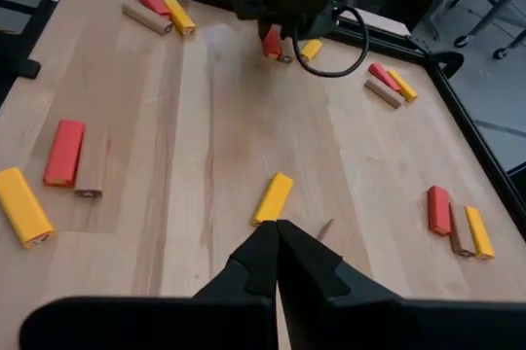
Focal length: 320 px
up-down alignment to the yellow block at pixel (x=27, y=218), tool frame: down 7 cm
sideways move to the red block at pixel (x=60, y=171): left 19 cm
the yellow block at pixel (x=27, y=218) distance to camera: 26 cm
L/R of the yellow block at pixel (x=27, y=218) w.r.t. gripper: left
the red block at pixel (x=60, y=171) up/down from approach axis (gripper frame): down 4 cm
